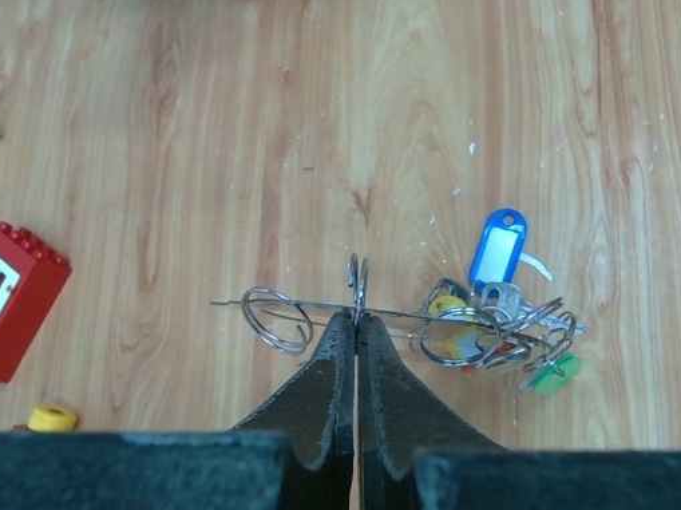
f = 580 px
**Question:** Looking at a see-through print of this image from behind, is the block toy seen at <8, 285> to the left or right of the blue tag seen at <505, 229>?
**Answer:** right

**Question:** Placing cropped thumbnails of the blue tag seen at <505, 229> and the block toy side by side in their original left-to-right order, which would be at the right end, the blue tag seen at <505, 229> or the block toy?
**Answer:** the blue tag

